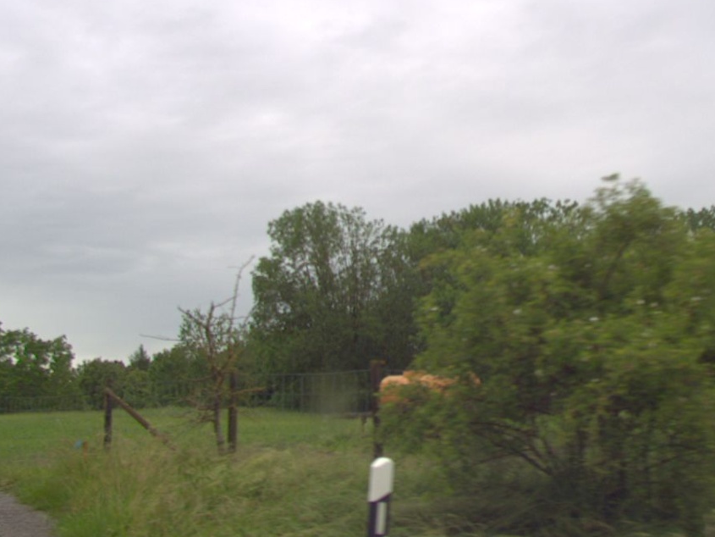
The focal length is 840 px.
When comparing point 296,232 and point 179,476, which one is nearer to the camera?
point 179,476

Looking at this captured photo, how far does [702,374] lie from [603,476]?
5.05 feet

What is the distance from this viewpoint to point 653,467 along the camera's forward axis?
204 inches

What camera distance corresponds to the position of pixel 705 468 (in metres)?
4.87

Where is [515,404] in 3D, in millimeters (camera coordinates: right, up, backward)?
(1069, -888, -5565)

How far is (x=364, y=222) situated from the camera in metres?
75.9

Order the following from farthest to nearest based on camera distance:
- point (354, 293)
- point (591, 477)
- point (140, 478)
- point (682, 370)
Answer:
1. point (354, 293)
2. point (140, 478)
3. point (591, 477)
4. point (682, 370)

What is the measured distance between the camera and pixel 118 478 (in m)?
9.41

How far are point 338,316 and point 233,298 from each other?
63.1 m

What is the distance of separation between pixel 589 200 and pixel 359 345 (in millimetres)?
65672

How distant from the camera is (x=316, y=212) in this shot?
74918mm

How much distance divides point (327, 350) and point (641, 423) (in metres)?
64.5

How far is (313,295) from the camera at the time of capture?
78562mm

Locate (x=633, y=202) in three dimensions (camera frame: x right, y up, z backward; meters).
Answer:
(1.95, 0.45, -5.89)

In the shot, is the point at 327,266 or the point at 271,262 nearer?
the point at 327,266

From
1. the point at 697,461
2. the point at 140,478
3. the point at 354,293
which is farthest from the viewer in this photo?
the point at 354,293

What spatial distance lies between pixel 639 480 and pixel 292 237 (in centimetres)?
7192

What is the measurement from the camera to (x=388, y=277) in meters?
73.0

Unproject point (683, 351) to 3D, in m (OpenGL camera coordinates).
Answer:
(1.71, -0.41, -4.28)

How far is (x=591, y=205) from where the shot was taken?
5812 mm

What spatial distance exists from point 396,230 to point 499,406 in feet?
245

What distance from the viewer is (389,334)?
228 feet

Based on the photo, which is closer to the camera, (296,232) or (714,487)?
(714,487)
